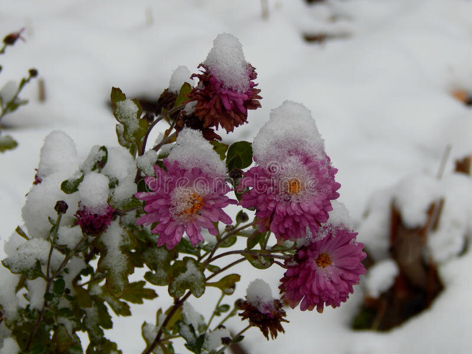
**Question:** Estimate the camera's range to the serrated leaf seen at 128,116. A rough figure will do.
**Answer:** 0.39 m

**Question:** What distance separates the serrated leaf seen at 128,116 from the pink chrysanthemum bloom seen at 187,192? A rough figure will do.
**Answer:** 0.06 m

**Question:** camera to the pink chrysanthemum bloom seen at 187,192 distance pls
A rough figure will do.
**Answer:** 0.35 m

**Question:** Estimate the camera's range to the spot at 207,127. A rough figure will do.
**Answer:** 0.36 m

**Question:** The spot at 172,187 is less than 0.88 m from camera, true? Yes or no?
**Answer:** yes

**Question:** How far does the spot at 98,194 lie from the point of view of this shot? A rough figure will do.
**Answer:** 0.37 m

